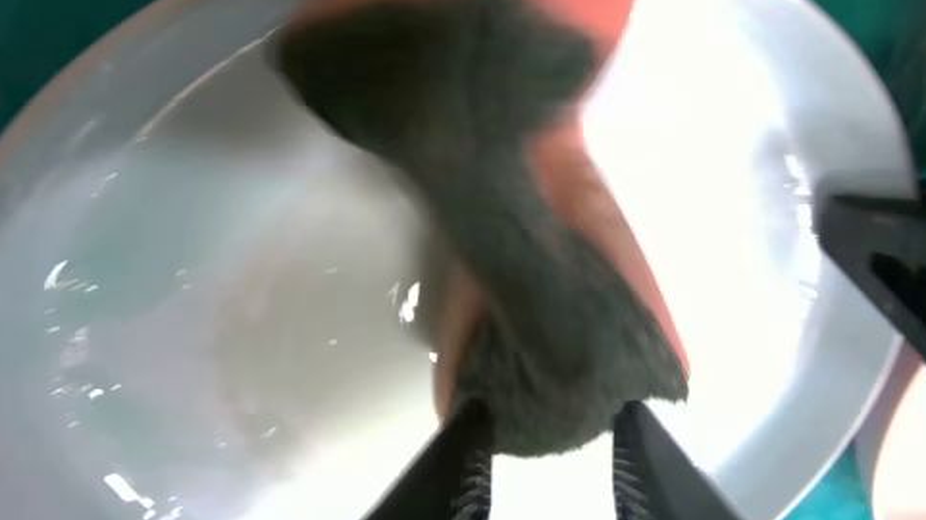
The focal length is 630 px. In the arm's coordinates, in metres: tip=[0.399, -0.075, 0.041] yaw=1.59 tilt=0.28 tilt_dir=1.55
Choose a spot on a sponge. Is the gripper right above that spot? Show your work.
Sponge: at (513, 226)
Where the gripper would land: (510, 323)
Offset right in the image ≈ 0.002 m
Offset up in the image ≈ 0.016 m
Image right, in the arm's axes = (cos(yaw), sin(yaw)) = (cos(1.59), sin(1.59)) = (-0.019, 1.000)
Image up, in the arm's axes = (-sin(yaw), cos(yaw)) = (-1.000, -0.019)
Move = offset right × image right + offset up × image up = 0.002 × (-0.019, 1.000) + 0.016 × (-1.000, -0.019) = (-0.016, 0.002) m
Target = tip + move = (0.399, -0.075) + (-0.016, 0.002) = (0.383, -0.073) m
Length of the move = √((-0.016)² + 0.002²) = 0.016 m
Lined up (within 0.02 m)? 0.016 < 0.02, so yes
